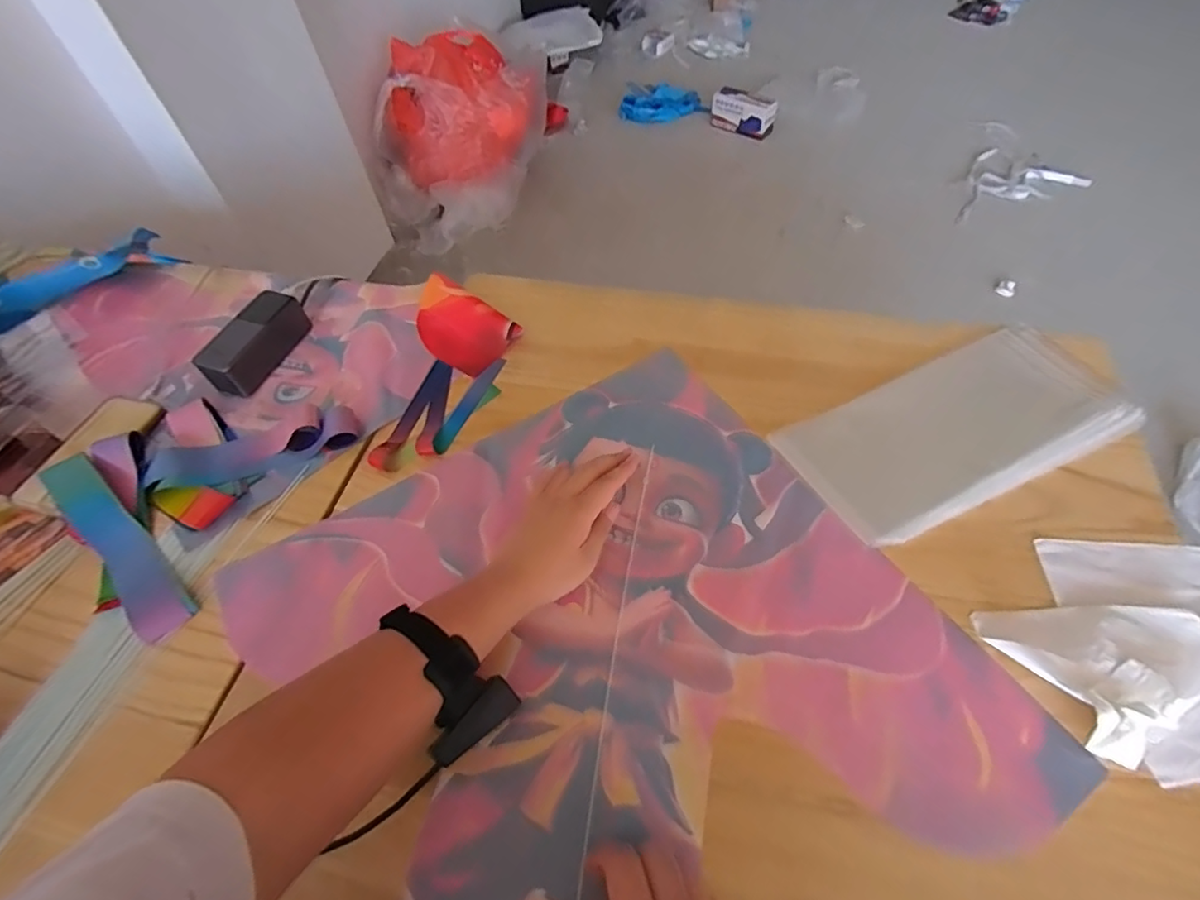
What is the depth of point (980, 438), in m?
0.554
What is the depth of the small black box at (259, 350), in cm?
69.4
